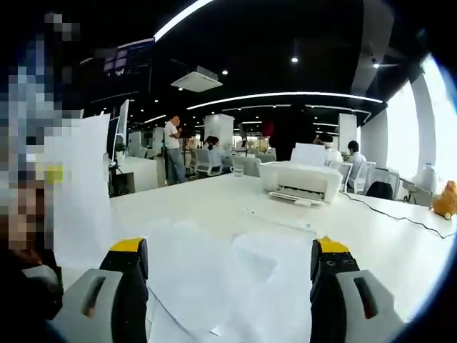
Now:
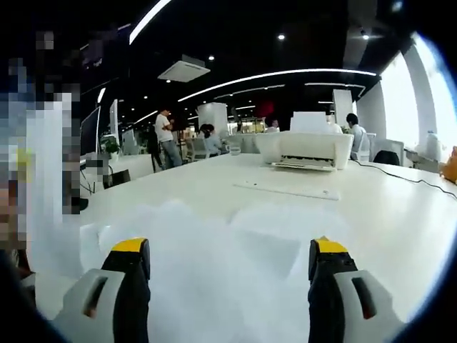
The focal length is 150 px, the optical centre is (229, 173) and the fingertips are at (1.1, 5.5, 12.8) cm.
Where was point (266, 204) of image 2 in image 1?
[262, 232]
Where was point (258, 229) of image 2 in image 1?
[253, 254]
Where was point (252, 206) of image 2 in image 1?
[249, 232]
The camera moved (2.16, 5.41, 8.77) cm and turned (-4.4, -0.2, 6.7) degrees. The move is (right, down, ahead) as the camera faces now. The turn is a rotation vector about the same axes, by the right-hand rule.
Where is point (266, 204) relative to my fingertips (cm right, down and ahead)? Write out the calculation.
Same point in image 1: (262, 232)
Lens distortion: too large to triangulate
Estimated depth ≈ 30.5 cm
Right of the camera ≈ 7.9 cm
Down from the camera ≈ 6.5 cm
Offset = (right, down, depth) − fingertips = (7.9, 6.5, 30.5) − (1.1, 5.5, 12.8) = (6.8, 1.0, 17.7) cm
Is that point where the fingertips would close? no
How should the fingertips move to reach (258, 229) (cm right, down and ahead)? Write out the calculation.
Same point in image 1: (253, 254)
Lens distortion: too large to triangulate
Estimated depth ≈ 22.1 cm
Right of the camera ≈ 4.6 cm
Down from the camera ≈ 8.9 cm
Offset = (right, down, depth) − fingertips = (4.6, 8.9, 22.1) − (1.1, 5.5, 12.8) = (3.5, 3.4, 9.3) cm
Is that point where the fingertips would close? no
